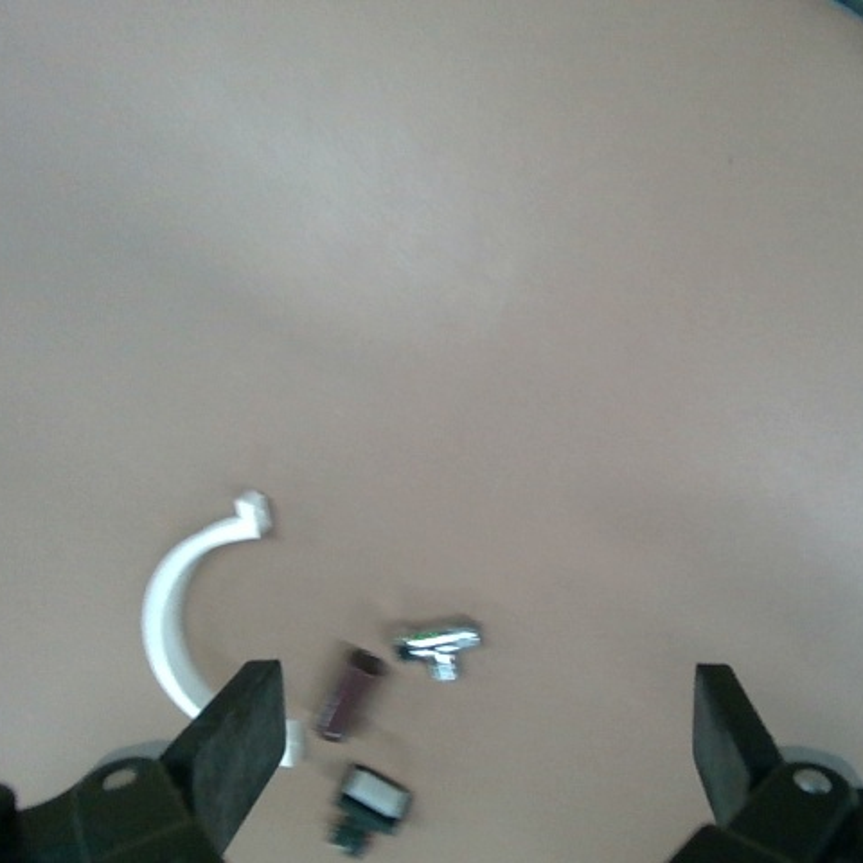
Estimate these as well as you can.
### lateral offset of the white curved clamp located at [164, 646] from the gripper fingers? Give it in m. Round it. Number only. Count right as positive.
-0.25

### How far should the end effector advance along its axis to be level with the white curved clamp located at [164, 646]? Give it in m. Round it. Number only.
0.32

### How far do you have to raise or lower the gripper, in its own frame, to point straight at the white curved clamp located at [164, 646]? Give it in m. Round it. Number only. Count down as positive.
0.11

